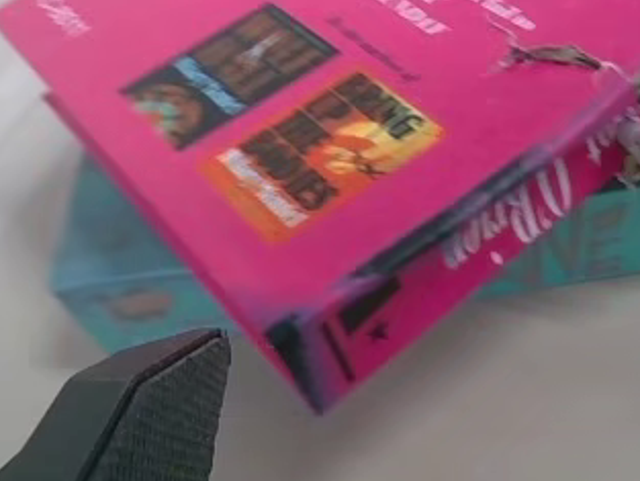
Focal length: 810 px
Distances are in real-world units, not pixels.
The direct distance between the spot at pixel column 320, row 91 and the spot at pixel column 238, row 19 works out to 1.5 inches.
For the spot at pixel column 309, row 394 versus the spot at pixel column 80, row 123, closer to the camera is the spot at pixel column 309, row 394.
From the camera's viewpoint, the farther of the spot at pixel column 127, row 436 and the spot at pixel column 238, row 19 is the spot at pixel column 238, row 19.
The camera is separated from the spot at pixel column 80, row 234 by 8.0 inches.
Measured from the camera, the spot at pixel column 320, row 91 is 6.8 inches away.
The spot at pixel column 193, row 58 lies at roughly 7.5 inches from the camera.
